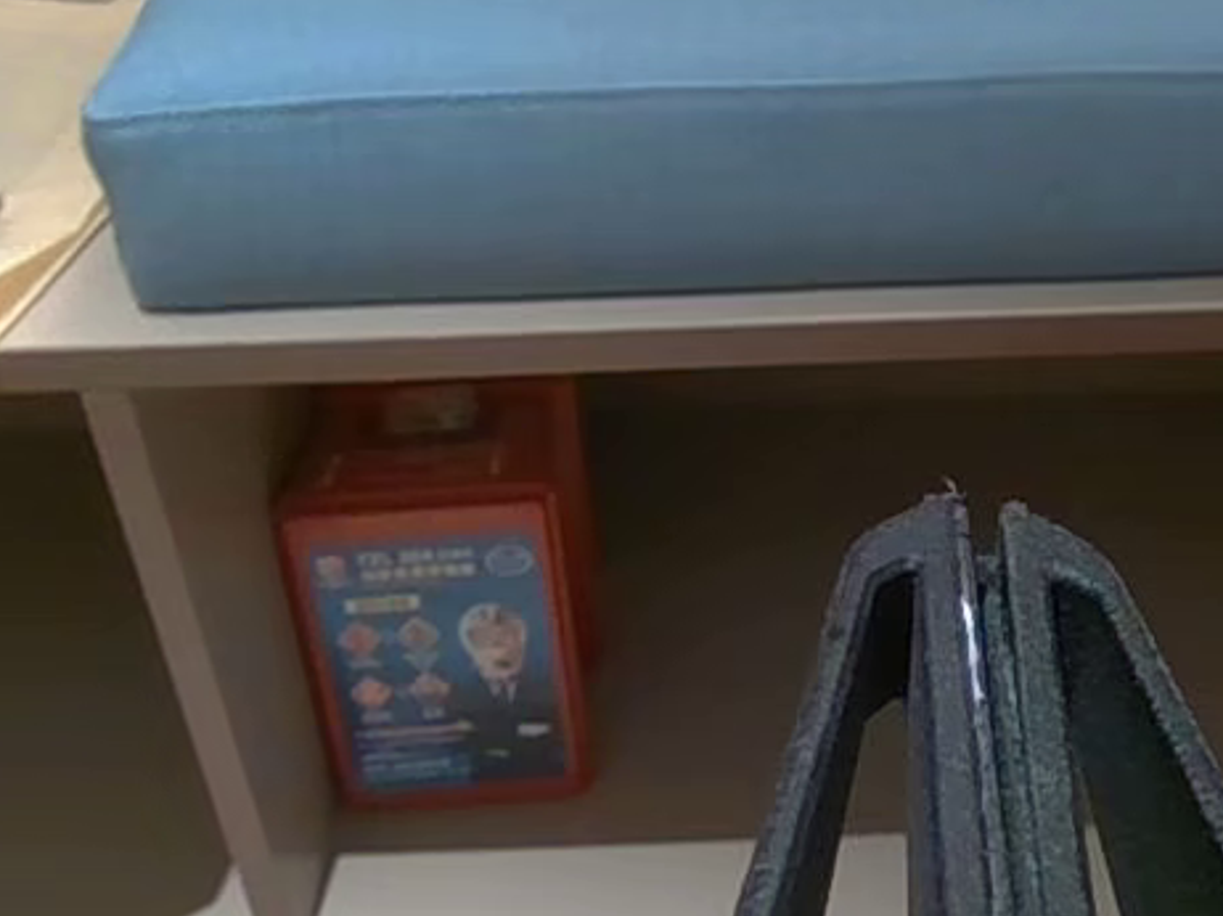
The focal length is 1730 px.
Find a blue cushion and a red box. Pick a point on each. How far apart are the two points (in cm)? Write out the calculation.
Blue cushion: pixel (978, 27), depth ≈ 61.4 cm
Red box: pixel (435, 530), depth ≈ 81.2 cm
Gap in the image plane ≈ 29.1 cm
Depth gap = 81.2 - 61.4 = 19.8 cm
Distance = √(gap in the image plane² + depth gap²) = √(29.1² + 19.8²) = 35.2 cm
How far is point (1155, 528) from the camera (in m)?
1.085
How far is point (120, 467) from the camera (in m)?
0.652
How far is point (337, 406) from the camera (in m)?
0.863
